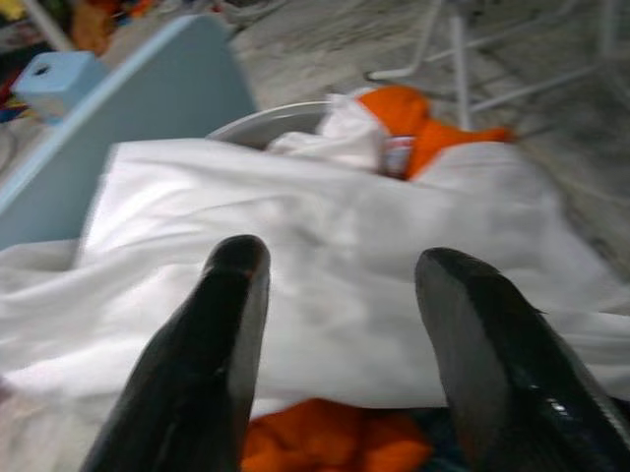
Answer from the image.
The distance from the camera to point (256, 208) exceeds that to point (537, 322) by 17.1 cm.
In the real scene, point (537, 322) and point (190, 225) are separated by 20.2 cm, point to point.
Of point (443, 193) and point (352, 456), the more remote from the camera is point (443, 193).
From the viewpoint of this photo, point (6, 192) is 31.4 cm away.
Point (190, 225) lies at roughly 23.3 cm from the camera.
The camera depth at point (359, 245) is 22.1 cm.
